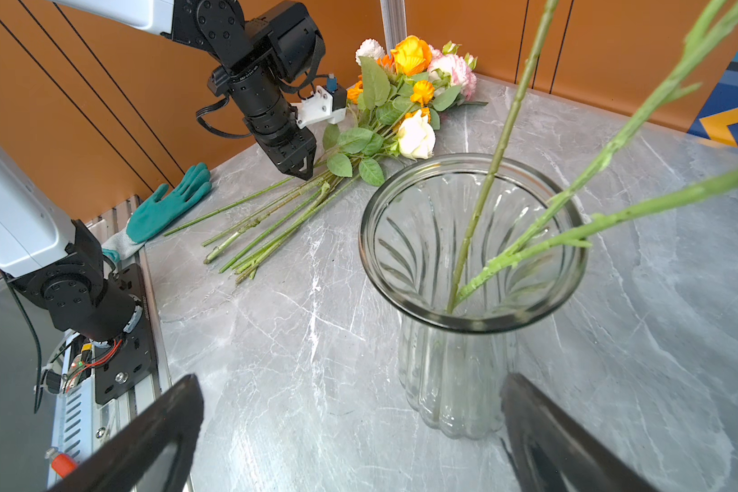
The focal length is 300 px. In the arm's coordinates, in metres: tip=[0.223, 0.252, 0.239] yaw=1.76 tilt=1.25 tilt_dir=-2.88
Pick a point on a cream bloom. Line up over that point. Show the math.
Cream bloom: pixel (417, 138)
Spot straight below the gripper: (413, 483)
Error right in the picture ≈ 0.061 m
Error up in the picture ≈ 0.383 m
Picture right, in the arm's axes = (cos(yaw), sin(yaw)) = (cos(1.76), sin(1.76)) = (-0.188, 0.982)
Picture up, in the arm's axes = (-sin(yaw), cos(yaw)) = (-0.982, -0.188)
Move = error right · picture right + error up · picture up = 0.061 · (-0.188, 0.982) + 0.383 · (-0.982, -0.188) = (-0.388, -0.012) m
New position = tip + move = (0.223, 0.252) + (-0.388, -0.012) = (-0.165, 0.240) m
Length of the move = √((-0.388)² + (-0.012)²) = 0.388 m
Lined up before the move (within 0.02 m)? 0.388 ≥ 0.02, so no
